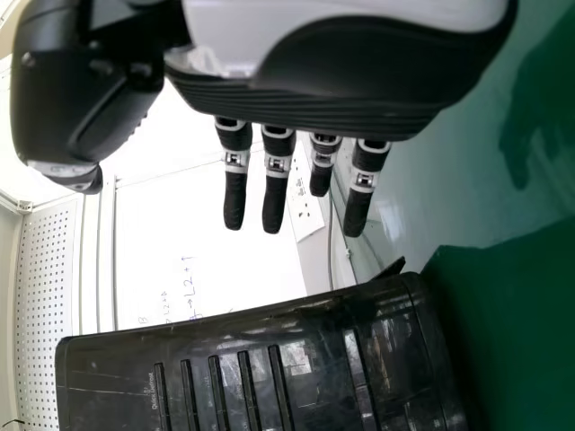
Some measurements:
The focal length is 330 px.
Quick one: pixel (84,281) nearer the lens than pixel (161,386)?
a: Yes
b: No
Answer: b
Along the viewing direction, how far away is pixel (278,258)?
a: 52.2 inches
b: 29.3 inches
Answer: b
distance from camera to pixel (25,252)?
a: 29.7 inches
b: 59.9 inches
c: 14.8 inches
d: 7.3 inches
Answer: a
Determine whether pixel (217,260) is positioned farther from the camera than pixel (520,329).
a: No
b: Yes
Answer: b
